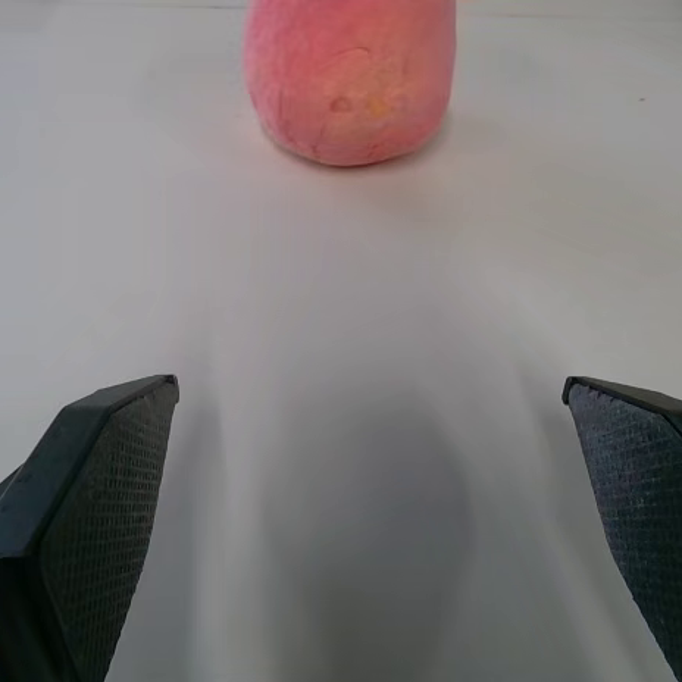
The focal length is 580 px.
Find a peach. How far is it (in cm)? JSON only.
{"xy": [350, 81], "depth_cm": 16.0}
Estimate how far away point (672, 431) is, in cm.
7.2
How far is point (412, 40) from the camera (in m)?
0.158
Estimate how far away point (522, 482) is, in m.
0.117
